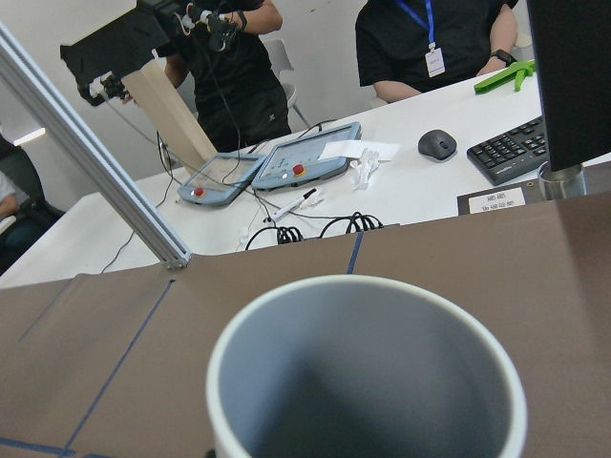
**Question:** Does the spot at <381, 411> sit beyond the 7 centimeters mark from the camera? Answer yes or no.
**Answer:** yes

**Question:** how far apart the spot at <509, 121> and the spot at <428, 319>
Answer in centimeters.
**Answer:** Best guess: 94.5 centimeters.

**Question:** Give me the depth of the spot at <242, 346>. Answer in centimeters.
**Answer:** The depth is 13.3 centimeters.

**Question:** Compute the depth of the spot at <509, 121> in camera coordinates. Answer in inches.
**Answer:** About 37.8 inches from the camera.

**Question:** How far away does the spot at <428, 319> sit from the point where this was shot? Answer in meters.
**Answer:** Roughly 0.147 meters from the viewpoint.

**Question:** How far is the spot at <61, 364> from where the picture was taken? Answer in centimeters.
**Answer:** It's 83.7 centimeters away.

